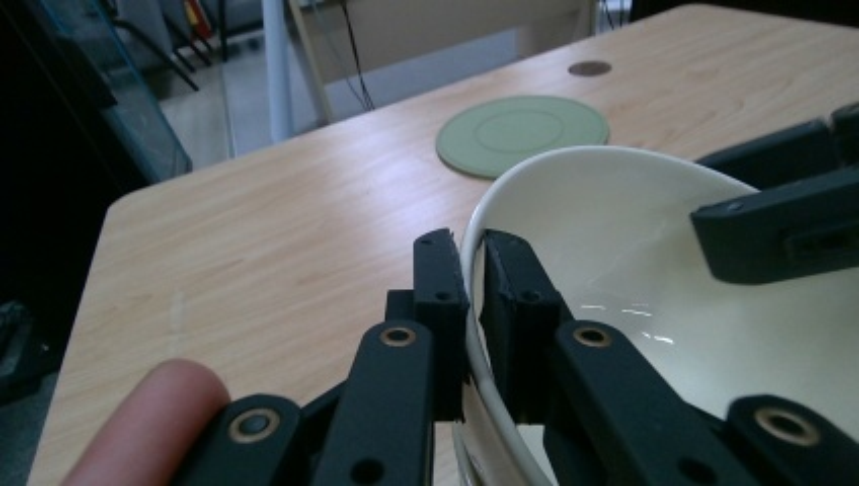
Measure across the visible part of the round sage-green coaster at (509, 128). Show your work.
Actual size ≈ 16.0 cm
Edges: (440, 155), (593, 107)
Apparent size = √((593 - 440)² + (155 - 107)²) = 160 px
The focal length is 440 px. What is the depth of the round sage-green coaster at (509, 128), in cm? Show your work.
Depth = focal length · actual size / apparent size = 440 · 16.0 / 160 = 44.0 cm
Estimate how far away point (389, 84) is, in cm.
231.5
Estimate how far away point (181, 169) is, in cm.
168.2
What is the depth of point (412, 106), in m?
0.510
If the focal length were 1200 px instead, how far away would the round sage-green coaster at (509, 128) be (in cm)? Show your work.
Depth = focal length · actual size / apparent size = 1200 · 16.0 / 160 = 120.0 cm
